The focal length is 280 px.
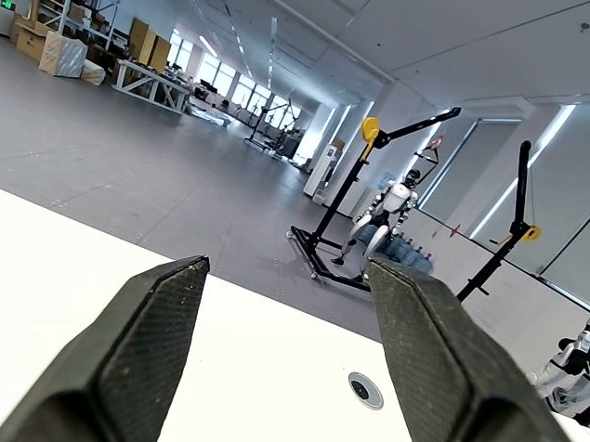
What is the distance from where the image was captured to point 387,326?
0.267 feet

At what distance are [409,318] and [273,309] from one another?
1.359ft

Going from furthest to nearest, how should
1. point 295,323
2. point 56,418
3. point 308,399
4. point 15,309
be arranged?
point 295,323, point 308,399, point 15,309, point 56,418

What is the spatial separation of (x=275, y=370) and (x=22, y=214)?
0.40m

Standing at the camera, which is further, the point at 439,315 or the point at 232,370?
the point at 232,370

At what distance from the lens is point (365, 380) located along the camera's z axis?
0.41 meters

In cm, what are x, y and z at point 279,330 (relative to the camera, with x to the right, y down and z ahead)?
(-2.4, 16.7, 42.0)

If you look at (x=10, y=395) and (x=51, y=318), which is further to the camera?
(x=51, y=318)

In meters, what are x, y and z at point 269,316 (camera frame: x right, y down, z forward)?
(-0.040, 0.152, 0.440)

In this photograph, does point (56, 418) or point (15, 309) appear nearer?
point (56, 418)

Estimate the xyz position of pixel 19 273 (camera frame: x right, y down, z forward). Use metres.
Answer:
(-0.292, 0.056, 0.293)

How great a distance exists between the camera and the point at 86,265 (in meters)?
0.35

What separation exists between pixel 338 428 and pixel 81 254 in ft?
1.26

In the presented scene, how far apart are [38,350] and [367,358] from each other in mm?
431

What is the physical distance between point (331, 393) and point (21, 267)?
0.39 meters

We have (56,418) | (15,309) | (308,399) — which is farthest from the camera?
(308,399)

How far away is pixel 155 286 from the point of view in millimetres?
68

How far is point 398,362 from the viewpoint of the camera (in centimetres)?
7.4

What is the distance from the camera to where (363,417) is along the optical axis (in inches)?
13.61

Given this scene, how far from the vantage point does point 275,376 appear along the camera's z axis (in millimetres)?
337

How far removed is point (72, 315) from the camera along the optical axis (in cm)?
28.1

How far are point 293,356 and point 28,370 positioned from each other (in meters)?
0.28

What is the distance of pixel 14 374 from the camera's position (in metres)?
0.21
